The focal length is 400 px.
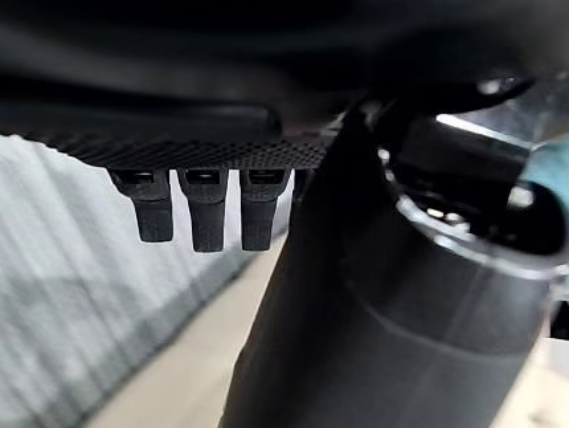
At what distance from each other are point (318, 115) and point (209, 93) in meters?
0.018

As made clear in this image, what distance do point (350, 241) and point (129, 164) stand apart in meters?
0.053

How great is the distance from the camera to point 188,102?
0.060 meters

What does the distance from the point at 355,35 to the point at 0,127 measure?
56mm

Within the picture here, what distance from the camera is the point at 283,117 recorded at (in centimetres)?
6.5

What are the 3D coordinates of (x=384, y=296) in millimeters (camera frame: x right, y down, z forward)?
(16, 13, 65)

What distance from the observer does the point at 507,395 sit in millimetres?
74

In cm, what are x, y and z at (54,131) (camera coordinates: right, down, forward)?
(-3.9, -1.4, 6.5)

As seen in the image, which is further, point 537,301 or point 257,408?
point 257,408

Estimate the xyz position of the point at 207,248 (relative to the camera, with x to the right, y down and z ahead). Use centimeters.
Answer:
(-3.4, 1.5, 17.3)

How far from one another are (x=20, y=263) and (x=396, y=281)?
2.141ft

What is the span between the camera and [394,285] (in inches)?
2.51

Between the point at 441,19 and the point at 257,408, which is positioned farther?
the point at 257,408

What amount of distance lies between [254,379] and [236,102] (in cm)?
6.0

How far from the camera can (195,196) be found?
139 millimetres

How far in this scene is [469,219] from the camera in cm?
6.7

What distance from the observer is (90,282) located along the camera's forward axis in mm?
637

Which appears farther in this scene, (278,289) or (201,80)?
(278,289)

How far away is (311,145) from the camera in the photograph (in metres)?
0.084

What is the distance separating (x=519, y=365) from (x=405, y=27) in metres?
0.057

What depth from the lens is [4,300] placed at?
0.541 m
